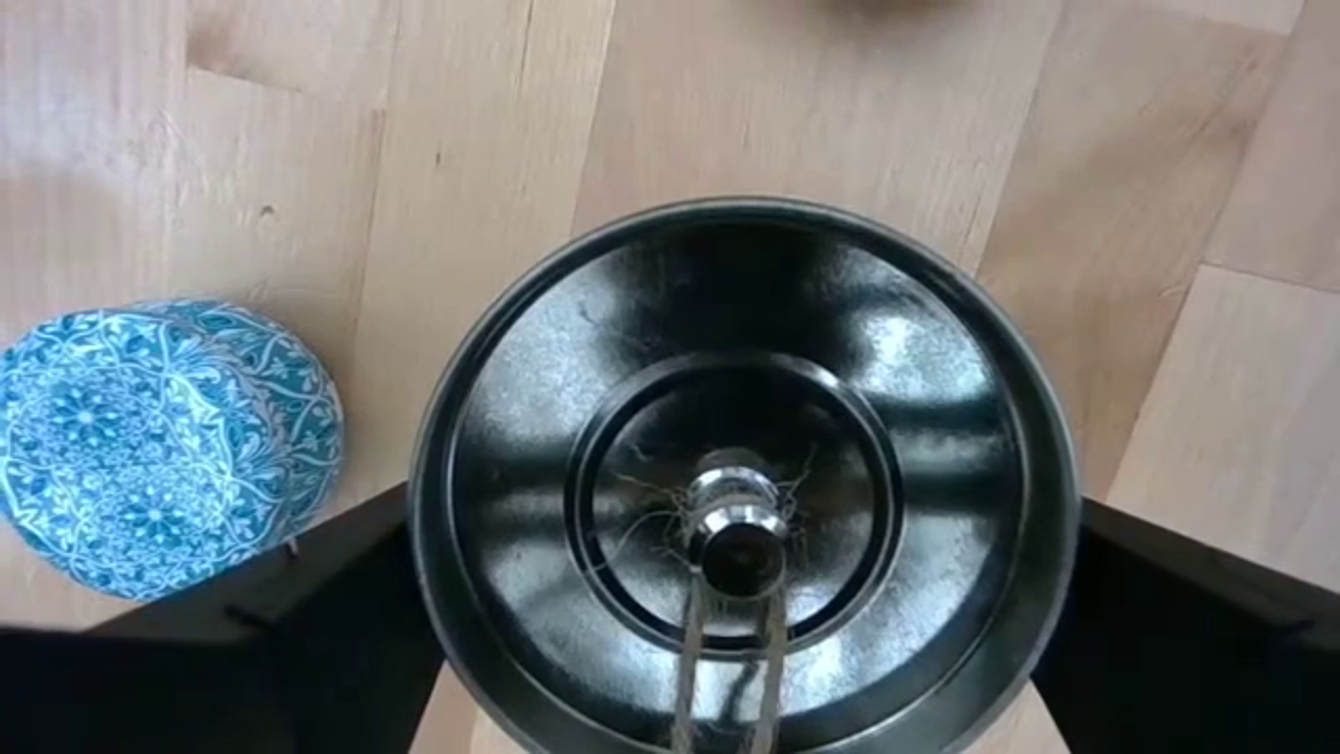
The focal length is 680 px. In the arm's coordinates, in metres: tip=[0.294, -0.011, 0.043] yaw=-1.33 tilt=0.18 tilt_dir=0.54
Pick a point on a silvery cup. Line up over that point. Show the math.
Silvery cup: at (744, 478)
Going straight down, the gripper lands at: (731, 490)
Gap right in the image ≈ 0.000 m
Gap up in the image ≈ 0.012 m
Image right, in the arm's axes = (cos(yaw), sin(yaw)) = (cos(-1.33), sin(-1.33)) = (0.238, -0.971)
Image up, in the arm's axes = (-sin(yaw), cos(yaw)) = (0.971, 0.238)
Move = gap right × image right + gap up × image up = 0.000 × (0.238, -0.971) + 0.012 × (0.971, 0.238) = (0.012, 0.003) m
Goal = tip + move = (0.294, -0.011) + (0.012, 0.003) = (0.306, -0.008) m
Distance to move = √(0.012² + 0.003²) = 0.012 m
Lined up to begin with (within 0.02 m)? 0.012 < 0.02, so yes
